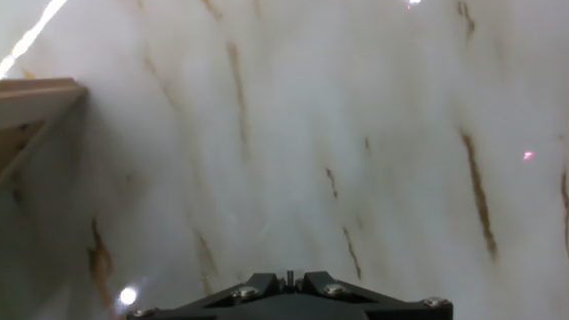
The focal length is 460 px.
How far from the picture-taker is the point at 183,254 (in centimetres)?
33.9

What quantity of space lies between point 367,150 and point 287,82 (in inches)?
2.94

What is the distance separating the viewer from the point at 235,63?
1.084ft

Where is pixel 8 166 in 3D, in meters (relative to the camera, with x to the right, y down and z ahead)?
(-0.191, 0.004, 0.325)

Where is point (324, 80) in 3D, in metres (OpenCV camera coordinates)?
(0.028, -0.056, 0.323)

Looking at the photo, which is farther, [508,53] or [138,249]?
[138,249]

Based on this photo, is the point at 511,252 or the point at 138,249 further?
the point at 138,249

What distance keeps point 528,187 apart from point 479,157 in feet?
0.126

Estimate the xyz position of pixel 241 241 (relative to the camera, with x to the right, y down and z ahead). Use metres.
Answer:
(-0.031, 0.059, 0.333)

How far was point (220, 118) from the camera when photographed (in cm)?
33.3

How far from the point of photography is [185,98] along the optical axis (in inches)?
13.21

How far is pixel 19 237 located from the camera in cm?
35.3

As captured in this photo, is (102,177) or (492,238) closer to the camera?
(492,238)

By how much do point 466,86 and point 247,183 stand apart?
0.549 ft

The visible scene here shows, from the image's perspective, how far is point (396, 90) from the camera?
317mm

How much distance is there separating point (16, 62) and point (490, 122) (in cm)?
34.6

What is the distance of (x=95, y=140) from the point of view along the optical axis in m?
0.344

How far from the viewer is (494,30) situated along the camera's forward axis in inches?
12.15

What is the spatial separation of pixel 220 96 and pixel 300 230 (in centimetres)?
11.2

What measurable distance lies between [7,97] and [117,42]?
0.113 metres

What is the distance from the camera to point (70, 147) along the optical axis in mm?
347
